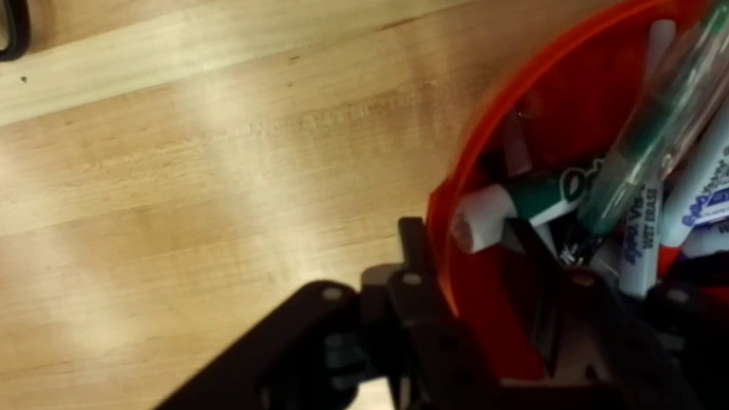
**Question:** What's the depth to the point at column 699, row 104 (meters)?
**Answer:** It's 0.138 m away.

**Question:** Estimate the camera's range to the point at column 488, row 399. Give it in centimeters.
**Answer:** About 8.1 cm.

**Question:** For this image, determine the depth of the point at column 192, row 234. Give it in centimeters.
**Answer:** About 26.9 cm from the camera.

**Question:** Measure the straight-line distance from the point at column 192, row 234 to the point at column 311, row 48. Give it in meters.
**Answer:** My estimate is 0.110 m.

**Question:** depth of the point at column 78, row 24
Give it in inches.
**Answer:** Around 9.3 in.

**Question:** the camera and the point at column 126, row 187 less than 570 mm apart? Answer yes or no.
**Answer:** yes

